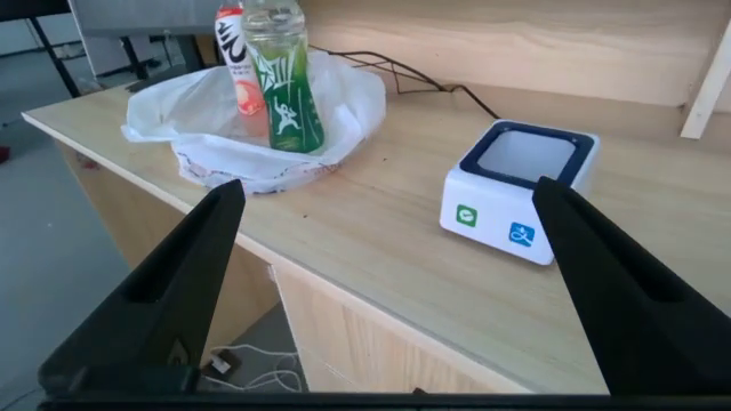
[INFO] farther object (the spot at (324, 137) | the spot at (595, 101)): The spot at (595, 101)
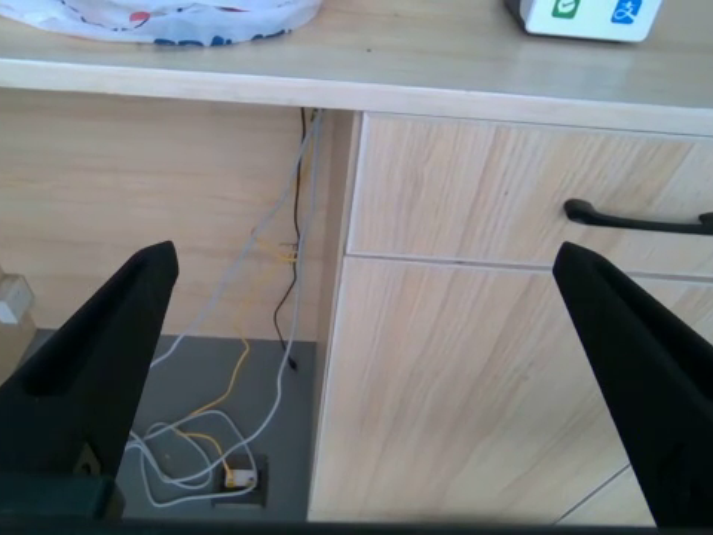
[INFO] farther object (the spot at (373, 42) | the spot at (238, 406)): The spot at (238, 406)
